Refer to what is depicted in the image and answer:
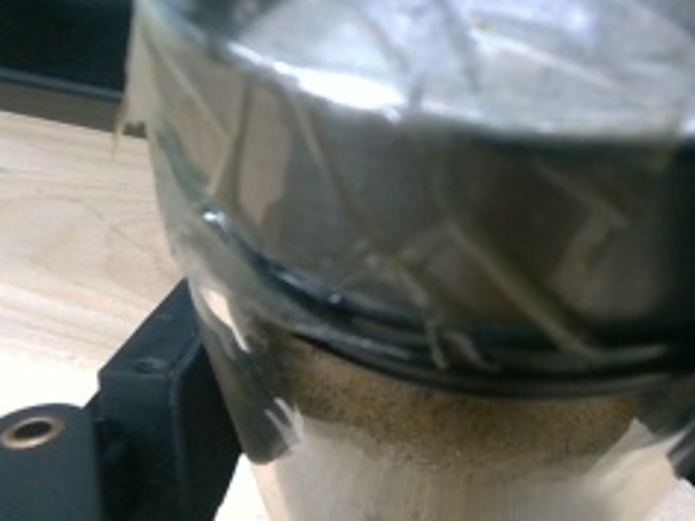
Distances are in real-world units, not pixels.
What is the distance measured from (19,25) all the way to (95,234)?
125mm

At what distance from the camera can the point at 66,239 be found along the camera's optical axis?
241 millimetres

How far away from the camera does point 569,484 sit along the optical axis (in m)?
0.07

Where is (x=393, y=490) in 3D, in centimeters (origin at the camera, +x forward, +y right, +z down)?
(6.9, 0.5, 2.5)

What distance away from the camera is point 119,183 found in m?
0.26

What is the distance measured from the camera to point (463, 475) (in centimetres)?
6.4

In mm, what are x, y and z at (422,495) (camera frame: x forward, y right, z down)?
(68, 8, 25)

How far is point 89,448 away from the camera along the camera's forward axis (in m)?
0.07

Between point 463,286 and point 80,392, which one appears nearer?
point 463,286

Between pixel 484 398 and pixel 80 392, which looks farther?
pixel 80 392

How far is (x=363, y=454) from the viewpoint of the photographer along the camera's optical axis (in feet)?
0.22

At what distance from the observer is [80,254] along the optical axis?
237 mm

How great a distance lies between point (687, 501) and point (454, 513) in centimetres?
14.3

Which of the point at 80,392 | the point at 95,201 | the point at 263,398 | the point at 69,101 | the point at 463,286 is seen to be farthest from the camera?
the point at 69,101

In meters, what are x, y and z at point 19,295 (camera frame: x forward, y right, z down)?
(0.224, -0.111, 0.012)

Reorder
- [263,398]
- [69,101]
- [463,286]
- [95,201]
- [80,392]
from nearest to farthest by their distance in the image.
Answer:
[463,286], [263,398], [80,392], [95,201], [69,101]

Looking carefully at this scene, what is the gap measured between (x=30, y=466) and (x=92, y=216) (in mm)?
202

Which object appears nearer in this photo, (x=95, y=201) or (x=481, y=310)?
(x=481, y=310)

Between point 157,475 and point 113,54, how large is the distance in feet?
0.83

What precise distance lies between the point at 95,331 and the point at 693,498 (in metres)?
0.19

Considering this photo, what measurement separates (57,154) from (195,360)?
226mm

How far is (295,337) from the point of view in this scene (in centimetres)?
6.1

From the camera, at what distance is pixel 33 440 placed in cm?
6.7
